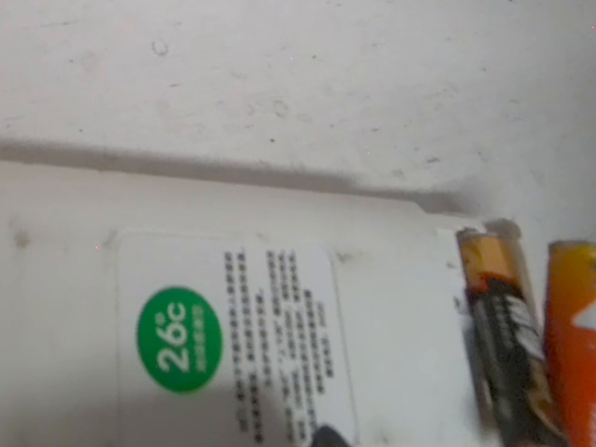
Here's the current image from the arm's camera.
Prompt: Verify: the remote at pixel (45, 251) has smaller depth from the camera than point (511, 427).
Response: yes

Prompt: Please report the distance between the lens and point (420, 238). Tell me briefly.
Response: Roughly 0.137 m from the viewpoint.

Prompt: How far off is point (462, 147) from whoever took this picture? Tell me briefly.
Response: Around 0.175 m.

